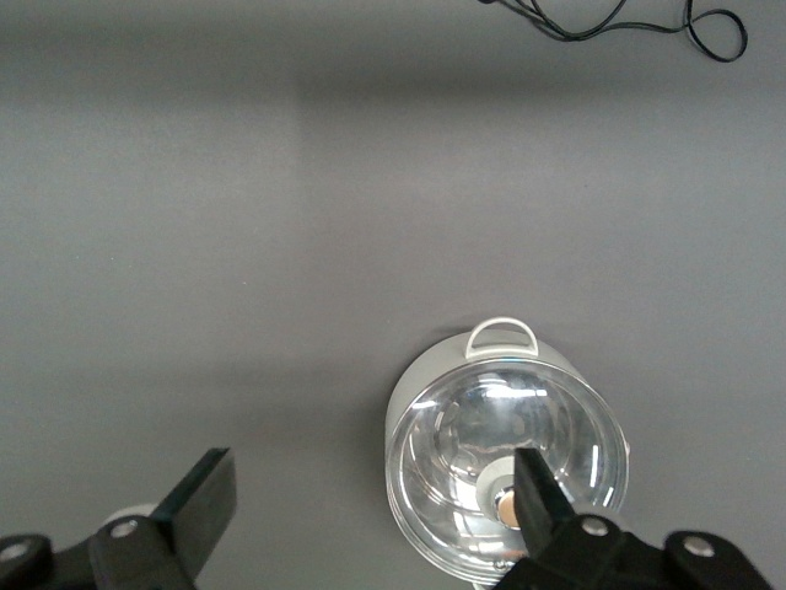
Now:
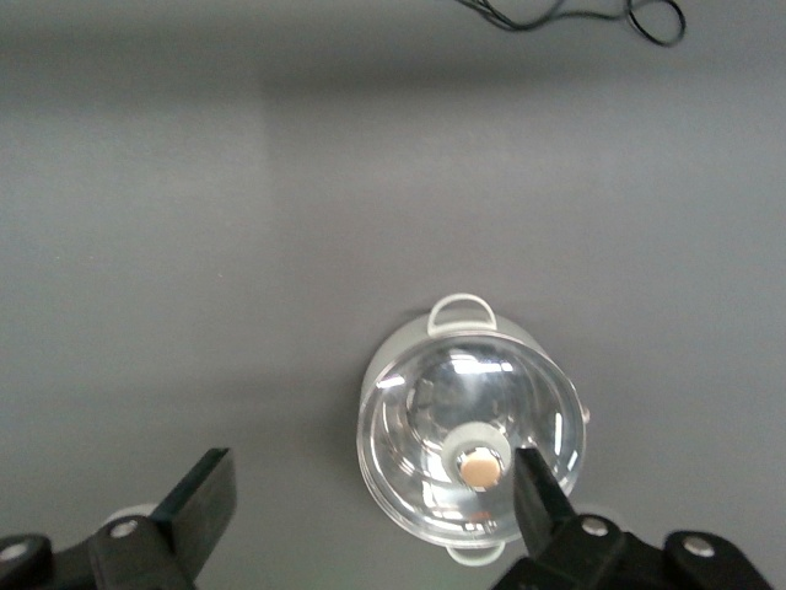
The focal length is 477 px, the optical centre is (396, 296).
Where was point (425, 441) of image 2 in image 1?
[452, 467]
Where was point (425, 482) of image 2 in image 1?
[456, 513]
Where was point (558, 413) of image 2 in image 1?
[596, 445]
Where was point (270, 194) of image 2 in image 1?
[301, 201]
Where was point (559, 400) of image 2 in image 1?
[600, 431]
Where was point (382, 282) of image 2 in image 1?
[414, 297]
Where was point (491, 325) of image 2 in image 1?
[533, 351]
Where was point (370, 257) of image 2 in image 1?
[402, 271]
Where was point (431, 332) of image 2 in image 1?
[469, 356]
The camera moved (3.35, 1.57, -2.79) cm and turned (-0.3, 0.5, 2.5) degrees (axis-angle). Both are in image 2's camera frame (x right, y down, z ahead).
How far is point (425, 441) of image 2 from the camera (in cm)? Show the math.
Match in image 1: (452, 467)
Lens distortion: small
Without the rotation = (452, 467) rotated by (0.3, -0.5, -2.5) degrees = (455, 462)
Disparity in x = 455 - 425 = 30 px
Pixels from centre = 455 - 396 = 59 px
Depth = (focal length * move right - pixels from centre * move ahead) / disparity = (477 * 3.35 - 59 * (-2.79)) / 30 = (1597.95 - (-164.61)) / 30 = 1762.56 / 30 = 58.8 cm
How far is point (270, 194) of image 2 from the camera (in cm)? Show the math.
Match in image 1: (301, 201)
Lens distortion: small
Without the rotation = (301, 201) rotated by (0.3, -0.5, -2.5) degrees = (292, 203)
Disparity in x = 292 - 270 = 22 px
Pixels from centre = 292 - 396 = -104 px
Depth = (focal length * move right - pixels from centre * move ahead) / disparity = (477 * 3.35 - (-104) * (-2.79)) / 22 = (1597.95 - 290.16) / 22 = 1307.79 / 22 = 59.4 cm
